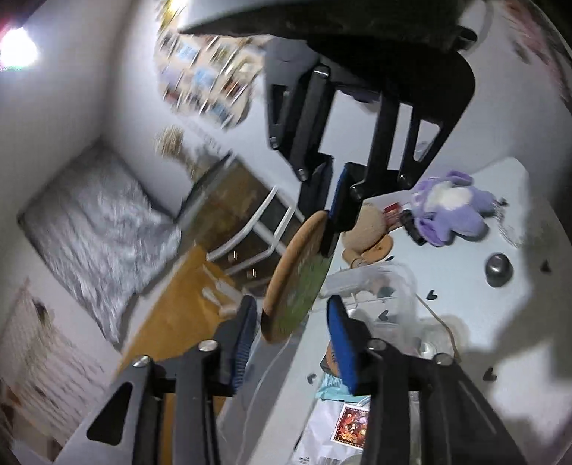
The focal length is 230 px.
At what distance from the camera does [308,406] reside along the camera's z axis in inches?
15.84

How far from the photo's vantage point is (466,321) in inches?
11.33

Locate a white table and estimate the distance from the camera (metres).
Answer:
(458,287), 0.345 metres

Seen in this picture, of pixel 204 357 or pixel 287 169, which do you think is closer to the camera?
pixel 204 357

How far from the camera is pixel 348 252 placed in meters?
0.632

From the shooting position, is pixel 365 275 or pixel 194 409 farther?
pixel 365 275

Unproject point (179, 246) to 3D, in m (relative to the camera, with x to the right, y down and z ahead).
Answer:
(-0.527, 0.065, 1.048)

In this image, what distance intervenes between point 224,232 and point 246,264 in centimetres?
13.1

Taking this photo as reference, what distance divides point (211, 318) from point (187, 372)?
107.3cm

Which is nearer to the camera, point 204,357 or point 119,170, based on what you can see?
point 204,357

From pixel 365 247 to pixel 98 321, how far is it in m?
1.082

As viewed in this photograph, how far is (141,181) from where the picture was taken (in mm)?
1056

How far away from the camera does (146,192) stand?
1115 mm

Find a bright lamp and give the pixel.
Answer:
(16, 52)

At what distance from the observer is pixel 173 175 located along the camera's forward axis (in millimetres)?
939

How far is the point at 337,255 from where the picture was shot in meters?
0.753

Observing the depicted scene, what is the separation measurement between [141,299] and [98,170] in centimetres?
73.6

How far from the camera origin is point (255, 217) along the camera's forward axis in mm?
680

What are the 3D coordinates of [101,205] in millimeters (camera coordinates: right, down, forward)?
(-916, -148, 862)
